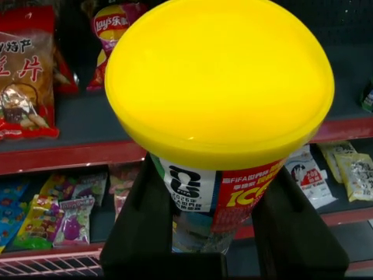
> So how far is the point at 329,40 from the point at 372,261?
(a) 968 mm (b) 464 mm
a
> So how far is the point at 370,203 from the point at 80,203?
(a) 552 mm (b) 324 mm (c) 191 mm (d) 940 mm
d
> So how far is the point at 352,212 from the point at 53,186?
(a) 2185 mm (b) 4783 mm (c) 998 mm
c
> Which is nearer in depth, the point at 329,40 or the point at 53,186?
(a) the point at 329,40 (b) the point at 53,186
a
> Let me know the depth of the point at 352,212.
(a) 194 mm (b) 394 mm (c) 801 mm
c
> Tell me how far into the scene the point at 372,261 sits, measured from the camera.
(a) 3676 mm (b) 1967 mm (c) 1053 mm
c
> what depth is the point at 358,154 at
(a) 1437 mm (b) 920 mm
b
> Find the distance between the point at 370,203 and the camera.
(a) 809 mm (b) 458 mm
a
